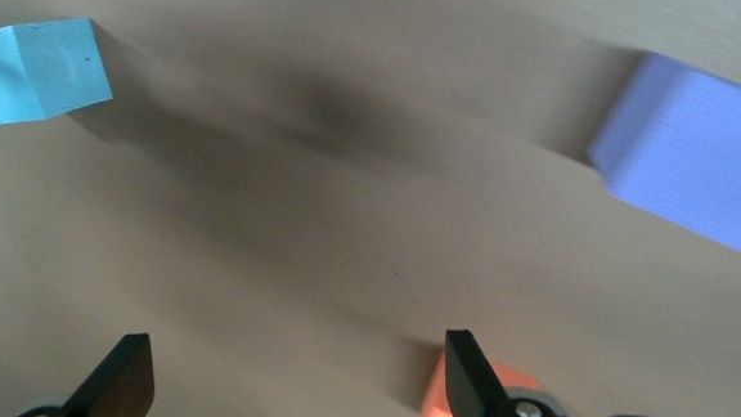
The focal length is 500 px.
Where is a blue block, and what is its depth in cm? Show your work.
Position in the image: (31, 70)
Opposite edges: (22, 25), (43, 119)
Apparent size = sqrt((43 - 22)**2 + (119 - 25)**2) = 96 px
True size ~ 5.9 cm
Distance from the camera = focal length * true size / apparent size = 500 * 5.9 / 96 = 30.7 cm
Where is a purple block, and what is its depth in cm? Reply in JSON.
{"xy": [677, 166], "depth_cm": 20.2}
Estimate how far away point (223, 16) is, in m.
0.319
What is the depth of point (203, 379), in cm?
44.2
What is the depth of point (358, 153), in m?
0.319
